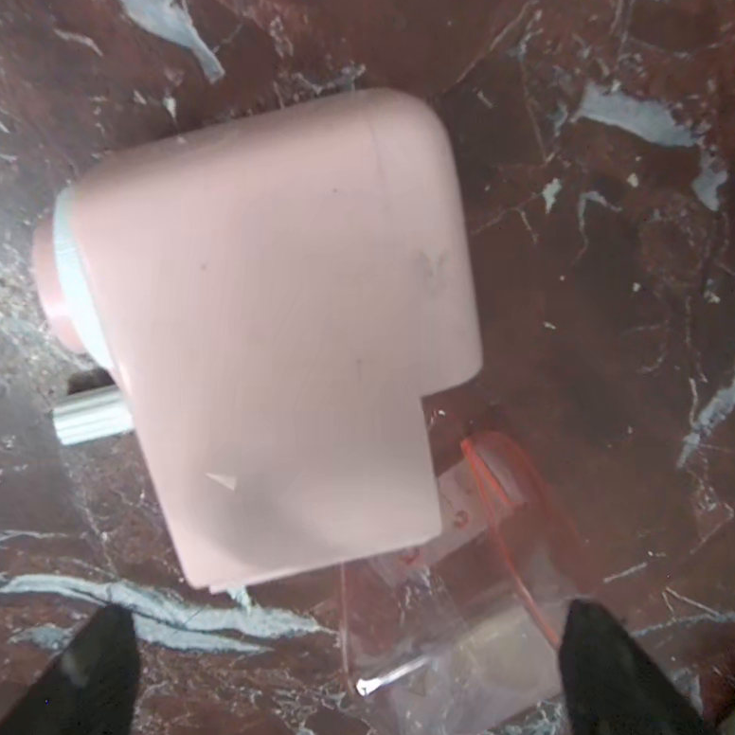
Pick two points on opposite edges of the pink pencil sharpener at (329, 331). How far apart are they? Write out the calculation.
Physical span ≈ 6.2 cm
Opposite edges: (117, 385), (474, 296)
Span in pixels = sqrt((474 - 117)^2 + (385 - 296)^2) = 368 px
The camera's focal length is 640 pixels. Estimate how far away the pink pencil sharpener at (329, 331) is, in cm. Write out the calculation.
Depth = focal length * physical span / span in pixels = 640 * 6.2 / 368 = 10.8 cm
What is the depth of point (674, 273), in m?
0.175
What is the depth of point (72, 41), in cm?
13.9
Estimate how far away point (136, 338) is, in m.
0.104
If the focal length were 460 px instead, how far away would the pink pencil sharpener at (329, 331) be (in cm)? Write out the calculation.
Depth = focal length * physical span / span in pixels = 460 * 6.2 / 368 = 7.8 cm
